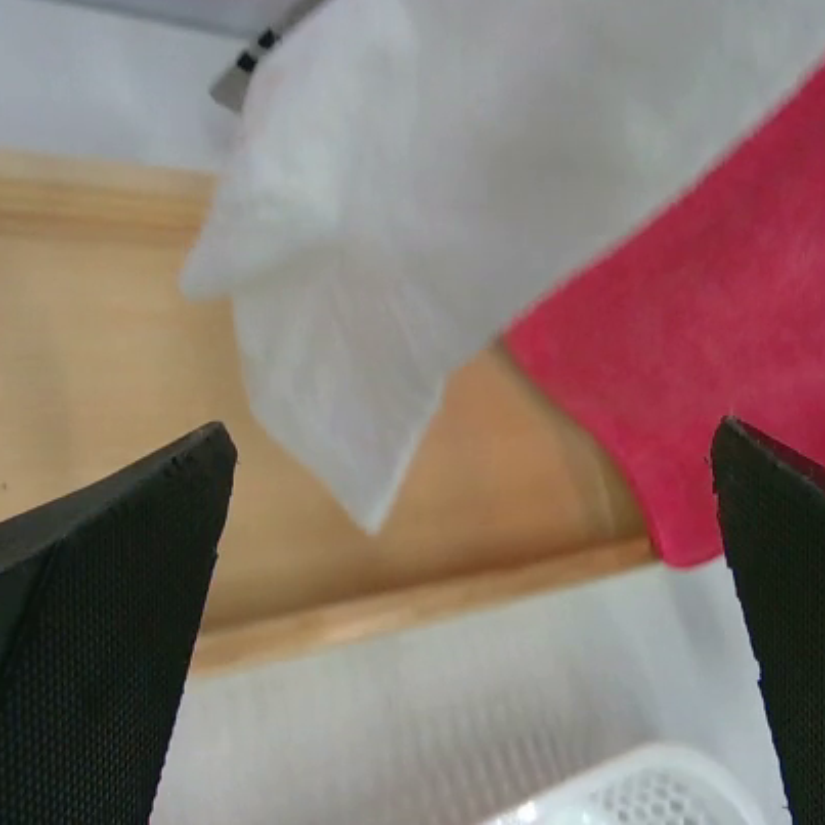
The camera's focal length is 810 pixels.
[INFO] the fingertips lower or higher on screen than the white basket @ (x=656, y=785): Higher.
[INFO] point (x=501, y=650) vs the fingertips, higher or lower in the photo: Lower.
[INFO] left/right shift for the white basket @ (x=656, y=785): Right: 90 millimeters.
